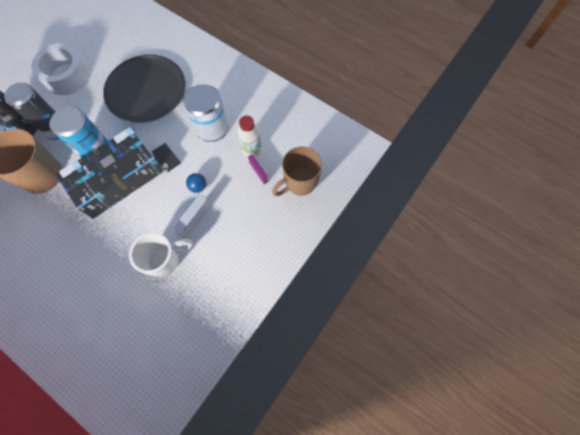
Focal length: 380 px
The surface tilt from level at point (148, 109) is 0 deg.
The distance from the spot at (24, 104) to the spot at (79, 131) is 12 cm.
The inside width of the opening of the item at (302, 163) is 7 cm.
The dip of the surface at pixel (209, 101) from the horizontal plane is 1 deg.
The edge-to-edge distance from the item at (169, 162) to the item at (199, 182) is 5 cm.
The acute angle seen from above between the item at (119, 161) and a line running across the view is 39 deg.
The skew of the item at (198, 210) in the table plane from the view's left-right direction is 57 deg.
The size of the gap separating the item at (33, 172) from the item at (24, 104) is 3 cm.
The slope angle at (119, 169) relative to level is 0 deg.
